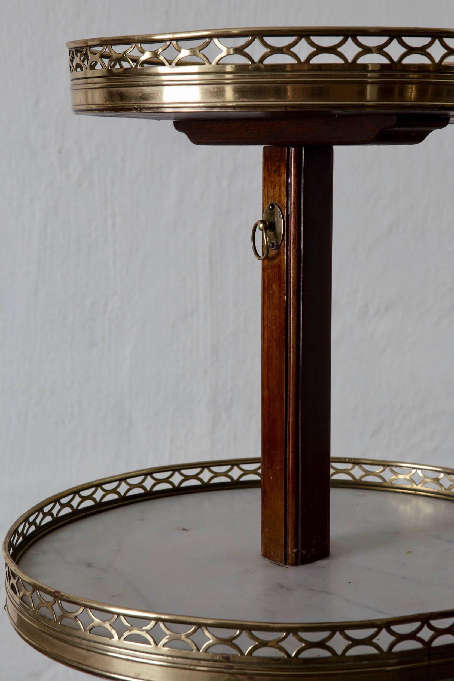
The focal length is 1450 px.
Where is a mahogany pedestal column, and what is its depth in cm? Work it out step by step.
Pixel: (300, 309)
Edge pixels: (286, 561), (310, 112)
Apparent size = √((310 − 286)² + (561 − 112)²) = 450 px
Actual size ≈ 33.5 cm
Depth = focal length × actual size / apparent size = 1450 × 33.5 / 450 = 107.9 cm
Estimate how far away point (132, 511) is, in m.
1.22
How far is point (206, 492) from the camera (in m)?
1.28
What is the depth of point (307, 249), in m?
1.07
